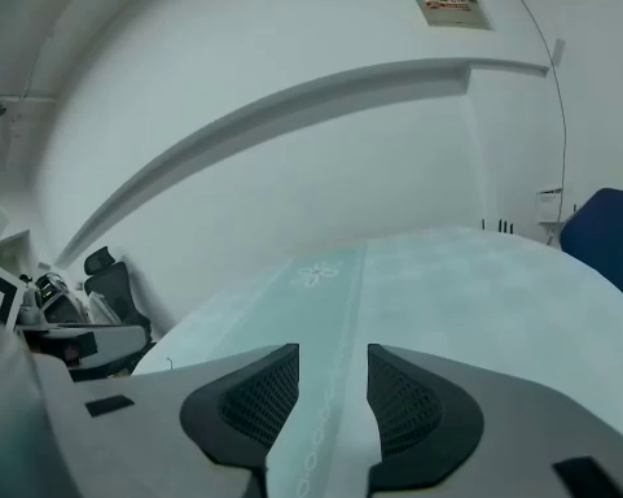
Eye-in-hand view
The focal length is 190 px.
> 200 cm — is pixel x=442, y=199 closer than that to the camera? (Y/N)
Y
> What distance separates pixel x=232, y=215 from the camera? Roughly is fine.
About 115 cm
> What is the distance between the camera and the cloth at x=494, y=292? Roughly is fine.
About 23 cm
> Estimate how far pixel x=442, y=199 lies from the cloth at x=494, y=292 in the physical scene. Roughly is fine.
About 89 cm
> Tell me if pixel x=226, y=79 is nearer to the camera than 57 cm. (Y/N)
N
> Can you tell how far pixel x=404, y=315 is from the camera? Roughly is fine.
About 28 cm
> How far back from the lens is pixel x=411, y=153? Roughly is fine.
About 88 cm
